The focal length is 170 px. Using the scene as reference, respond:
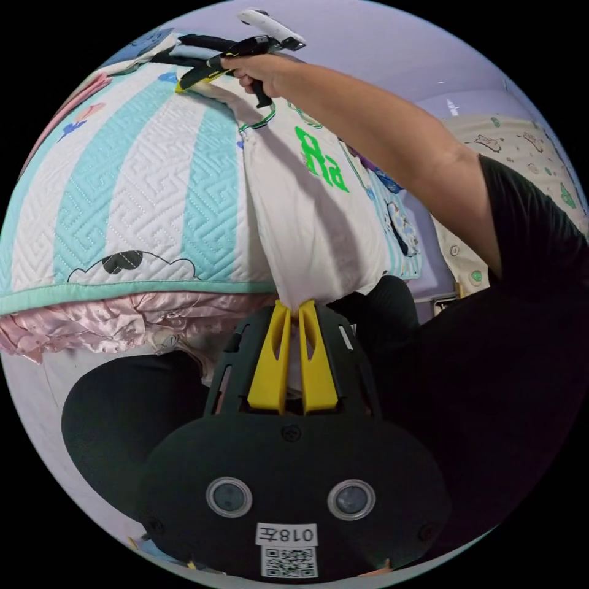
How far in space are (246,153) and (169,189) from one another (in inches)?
5.50

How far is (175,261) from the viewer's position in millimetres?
145

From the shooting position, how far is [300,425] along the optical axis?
0.048 metres

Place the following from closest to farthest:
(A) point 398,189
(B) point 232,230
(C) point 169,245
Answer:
(C) point 169,245
(B) point 232,230
(A) point 398,189

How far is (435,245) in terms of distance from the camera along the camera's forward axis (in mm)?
1039

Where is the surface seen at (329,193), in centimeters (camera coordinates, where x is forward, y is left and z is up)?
(35.0, -7.6, 24.5)

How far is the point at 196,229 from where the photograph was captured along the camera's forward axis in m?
0.151

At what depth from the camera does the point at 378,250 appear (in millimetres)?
523

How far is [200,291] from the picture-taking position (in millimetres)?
188

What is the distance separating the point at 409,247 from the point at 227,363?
109.2 cm

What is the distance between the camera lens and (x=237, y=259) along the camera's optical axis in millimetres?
192

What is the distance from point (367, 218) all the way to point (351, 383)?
0.558m

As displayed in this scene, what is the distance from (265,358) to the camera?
0.079 metres

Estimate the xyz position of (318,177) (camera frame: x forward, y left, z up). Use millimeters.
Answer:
(336, -51, 283)

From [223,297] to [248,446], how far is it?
19.9cm

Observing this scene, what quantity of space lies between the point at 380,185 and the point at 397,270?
2.156ft

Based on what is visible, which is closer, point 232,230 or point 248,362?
point 248,362

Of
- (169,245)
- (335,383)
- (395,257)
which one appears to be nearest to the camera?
(335,383)

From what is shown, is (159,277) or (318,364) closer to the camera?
(318,364)

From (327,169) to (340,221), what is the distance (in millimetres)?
181

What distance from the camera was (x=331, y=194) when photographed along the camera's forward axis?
35.6 centimetres

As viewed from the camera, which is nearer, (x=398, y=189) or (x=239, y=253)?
(x=239, y=253)

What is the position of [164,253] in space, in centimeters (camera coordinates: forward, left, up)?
(13.5, 12.8, 4.6)
